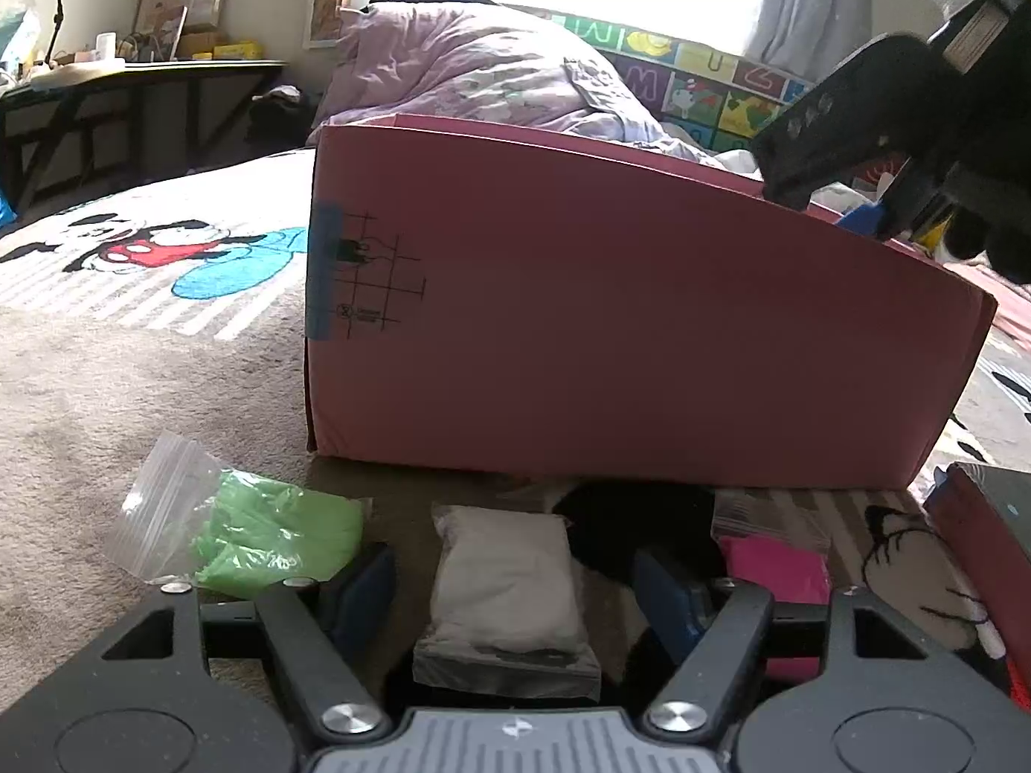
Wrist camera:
**Question:** 2 cm: is the grey-white bagged packet at (506,586) wider than that? (yes/no)
**Answer:** Yes.

**Question:** Find the depth of the grey-white bagged packet at (506,586). Report lengths in cm.
**Answer:** Roughly 13.3 cm.

